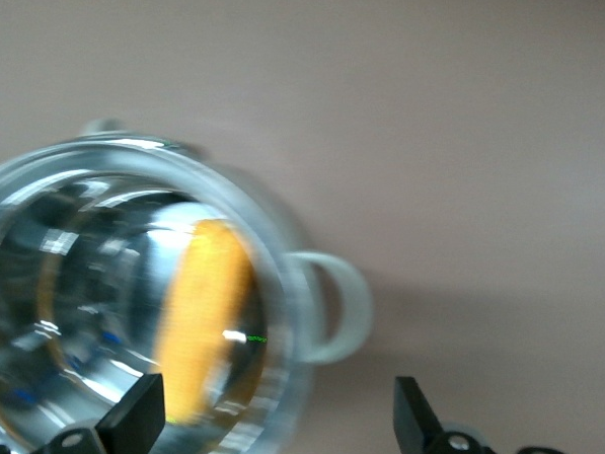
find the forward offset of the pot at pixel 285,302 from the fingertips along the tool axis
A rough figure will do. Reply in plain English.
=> I'd say 7 cm.
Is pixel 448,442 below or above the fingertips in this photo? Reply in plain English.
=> Pixel 448,442 appears below the fingertips in the photo.
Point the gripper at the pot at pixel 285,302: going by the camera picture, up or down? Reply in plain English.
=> Needs to go up.
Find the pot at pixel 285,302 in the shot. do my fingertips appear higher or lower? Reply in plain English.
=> In the shot, the fingertips appear lower than the pot at pixel 285,302.
